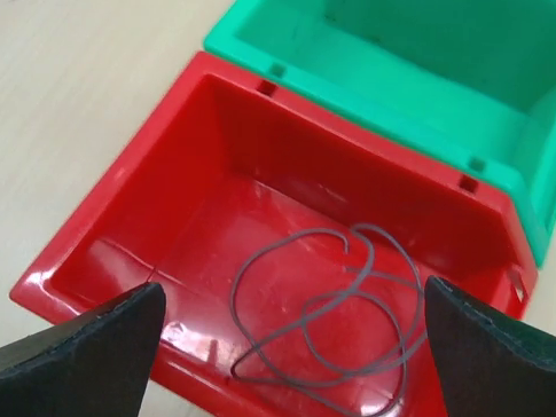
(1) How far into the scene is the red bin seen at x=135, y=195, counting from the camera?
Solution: It's roughly 17.9 cm from the lens.
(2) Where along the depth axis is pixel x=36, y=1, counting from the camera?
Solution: I'd say 30.5 cm.
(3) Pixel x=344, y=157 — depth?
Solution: It's about 19.0 cm away.
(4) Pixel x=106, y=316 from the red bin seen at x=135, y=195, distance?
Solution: Approximately 7.7 cm.
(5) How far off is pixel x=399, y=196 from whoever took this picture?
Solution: It's 19.3 cm away.
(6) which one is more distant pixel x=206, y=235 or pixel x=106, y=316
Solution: Farther: pixel x=206, y=235
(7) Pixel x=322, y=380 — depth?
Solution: 21.4 cm, roughly.
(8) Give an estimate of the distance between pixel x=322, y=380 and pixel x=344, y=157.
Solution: It's about 10.8 cm.
